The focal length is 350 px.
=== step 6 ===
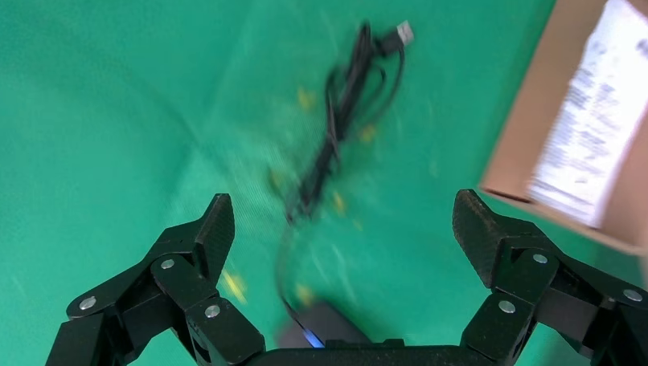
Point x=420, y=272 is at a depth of 12.8 in.
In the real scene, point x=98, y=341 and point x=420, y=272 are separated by 11.4 in, point to point.
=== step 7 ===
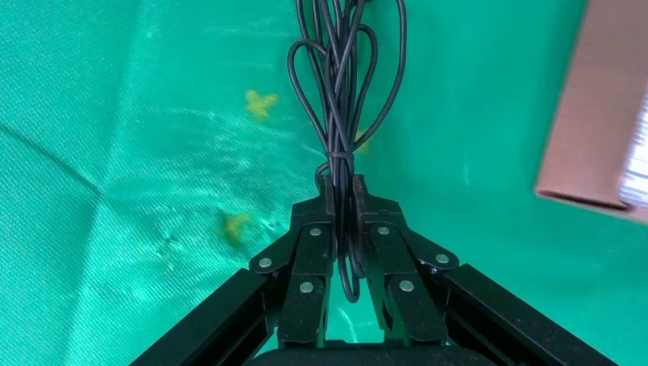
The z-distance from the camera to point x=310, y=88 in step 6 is 10.2 in.
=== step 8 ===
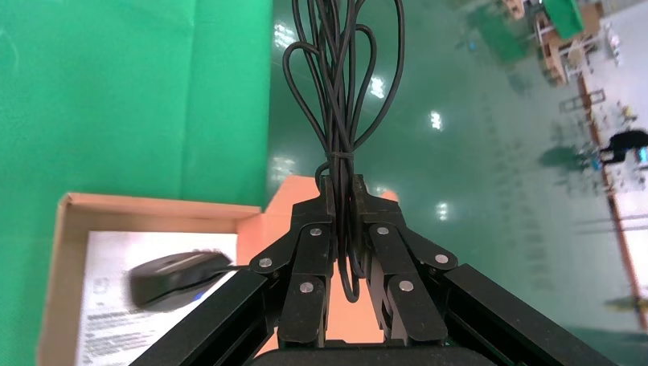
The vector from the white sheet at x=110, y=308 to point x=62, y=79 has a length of 8.5 in.
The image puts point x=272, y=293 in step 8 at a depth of 3.8 in.
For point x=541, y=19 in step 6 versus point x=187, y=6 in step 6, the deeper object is point x=541, y=19 in step 6.
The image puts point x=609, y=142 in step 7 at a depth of 9.4 in.
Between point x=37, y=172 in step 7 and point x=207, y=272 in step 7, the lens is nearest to point x=37, y=172 in step 7.
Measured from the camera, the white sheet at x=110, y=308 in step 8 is 12.0 in away.
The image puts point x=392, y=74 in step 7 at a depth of 7.3 in.
